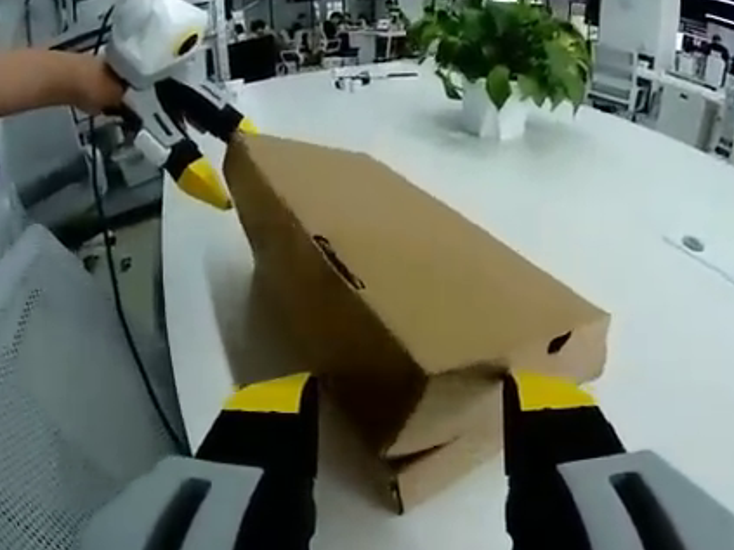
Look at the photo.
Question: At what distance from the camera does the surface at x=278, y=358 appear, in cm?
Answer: 29.9 cm

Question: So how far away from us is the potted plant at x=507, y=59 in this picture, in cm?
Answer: 52.6 cm

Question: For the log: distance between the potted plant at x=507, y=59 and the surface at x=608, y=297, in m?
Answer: 0.457 m

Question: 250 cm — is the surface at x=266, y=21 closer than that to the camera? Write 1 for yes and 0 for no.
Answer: 0

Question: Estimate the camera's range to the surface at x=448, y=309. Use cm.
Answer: 13.0 cm

